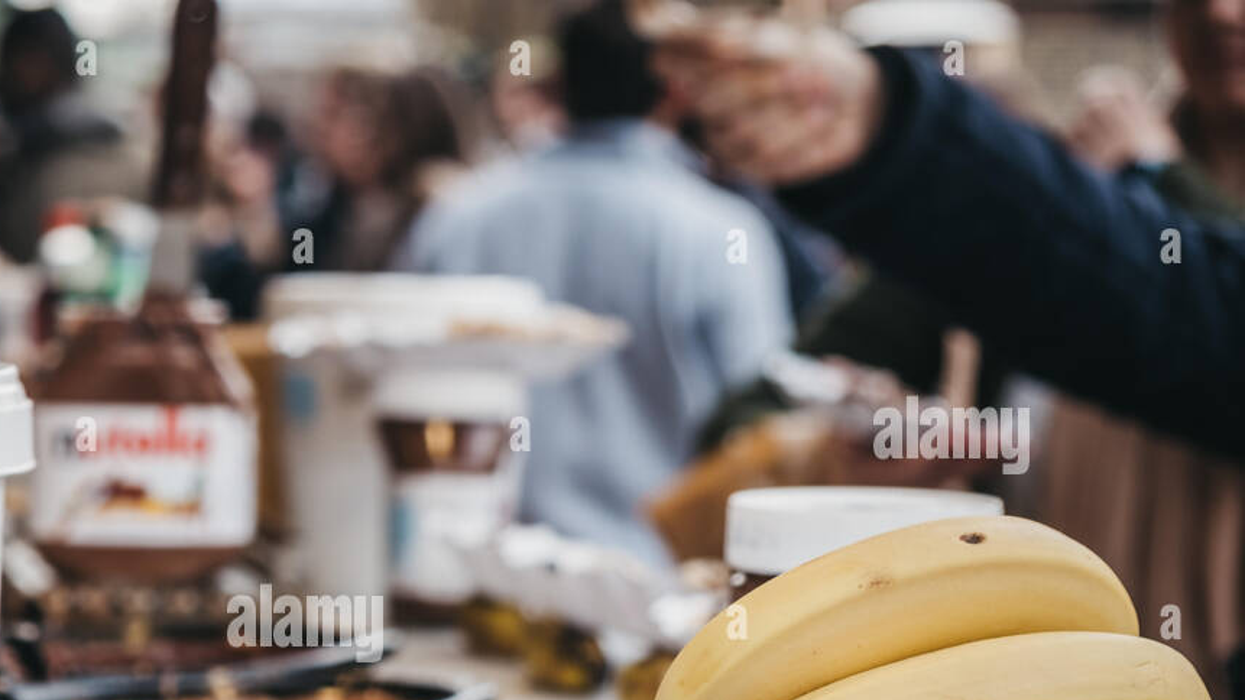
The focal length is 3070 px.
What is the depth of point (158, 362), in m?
1.418
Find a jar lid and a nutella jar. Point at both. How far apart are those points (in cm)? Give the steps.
Jar lid: at (829, 519), depth ≈ 92.7 cm
Nutella jar: at (143, 446), depth ≈ 139.6 cm
Offset in the image plane ≈ 23.9 cm
Depth offset = 139.6 - 92.7 = 46.9 cm
Distance = sqrt(offset in the image plane^2 + depth offset^2) = sqrt(23.9^2 + 46.9^2) = 52.6 cm
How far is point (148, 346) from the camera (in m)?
1.430
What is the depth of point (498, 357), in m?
1.622
